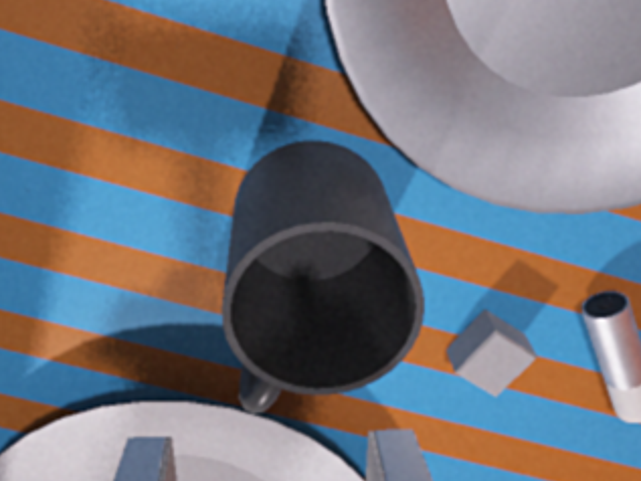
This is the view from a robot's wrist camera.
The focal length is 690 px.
[request] Range to the block @ <490, 352> in inches? Round it. Answer in a sentence.
[reply] The camera's distance to the block @ <490, 352> comes out to 13 inches.
[request] Estimate the distance that separates the surface at <318, 211> and the surface at <611, 138>. In inches, please. Round it. Answer in a sentence.
[reply] Between the surface at <318, 211> and the surface at <611, 138>, the distance is 6 inches.
[request] Check the photo: how much farther is the battery @ <621, 356> than the plate @ <559, 29> in inches? Round it. Answer in a sentence.
[reply] With the plate @ <559, 29> set to zero depth, the battery @ <621, 356> sits at 2 inches.
[request] Depth of the surface at <611, 138> from the viewer in inches? Round it. Answer in a sentence.
[reply] The surface at <611, 138> lies at roughly 12 inches from the camera.
[request] Give the depth of the mug @ <316, 281> relative to the camera. In inches, please. Round it. Answer in a sentence.
[reply] In this image, the depth of the mug @ <316, 281> is roughly 13 inches.
[request] Depth estimate for the surface at <318, 211>, please. In inches, please. Round it. Answer in a sentence.
[reply] From the viewpoint of this photo, the surface at <318, 211> is 9 inches away.
[request] How far is the surface at <573, 195> from where the picture was taken in inches? Round it. Answer in a sentence.
[reply] In this image, the depth of the surface at <573, 195> is roughly 12 inches.
